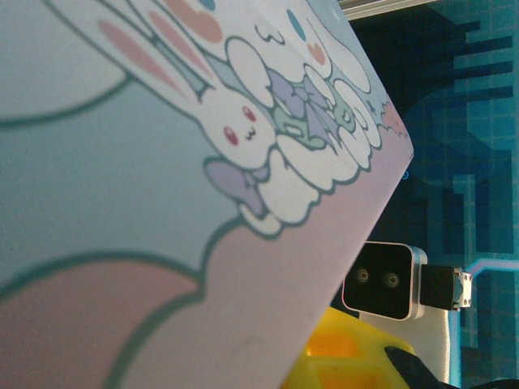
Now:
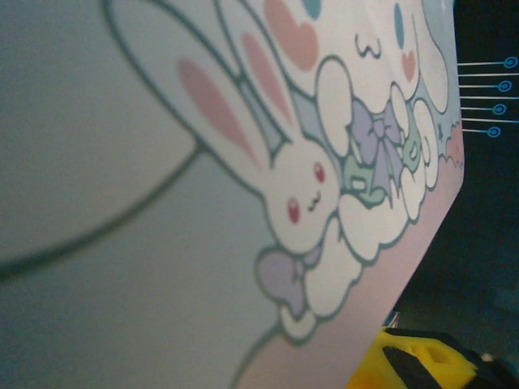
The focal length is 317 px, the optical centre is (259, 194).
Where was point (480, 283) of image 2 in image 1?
hidden
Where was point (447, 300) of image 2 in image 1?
hidden
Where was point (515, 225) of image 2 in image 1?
hidden
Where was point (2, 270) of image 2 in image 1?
out of view
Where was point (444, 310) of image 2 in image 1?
hidden
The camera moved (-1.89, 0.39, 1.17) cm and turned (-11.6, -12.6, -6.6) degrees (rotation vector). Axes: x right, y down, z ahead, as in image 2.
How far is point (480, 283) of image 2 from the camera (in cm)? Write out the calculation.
In image 1: hidden, so can't triangulate
Estimated depth ≈ 54.3 cm
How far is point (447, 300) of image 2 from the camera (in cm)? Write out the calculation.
In image 1: hidden, so can't triangulate
Estimated depth ≈ 57.5 cm
